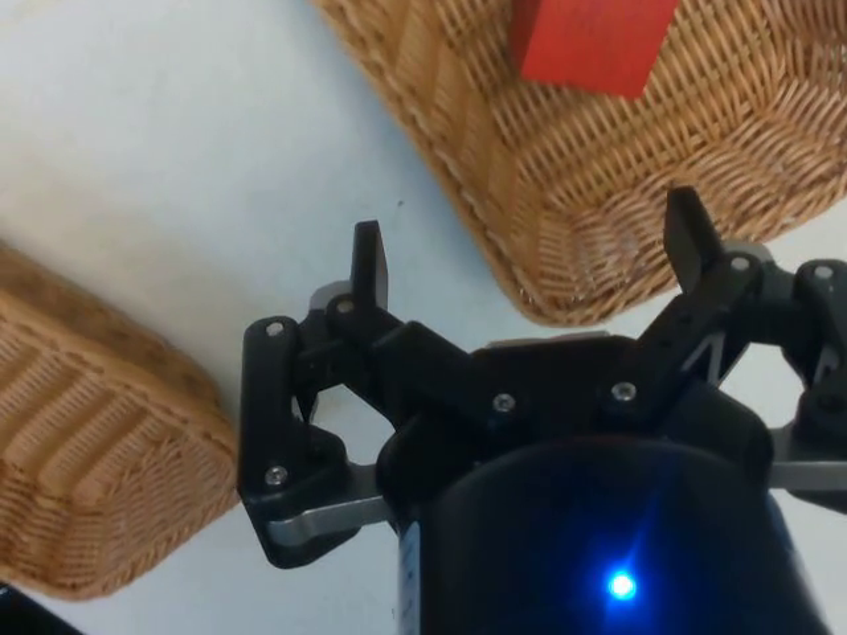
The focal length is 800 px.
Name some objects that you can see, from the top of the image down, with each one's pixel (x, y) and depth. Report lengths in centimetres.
1. red block: [612, 46]; 30.3 cm
2. brown wicker basket: [744, 102]; 38.0 cm
3. brown wicker basket: [115, 449]; 51.5 cm

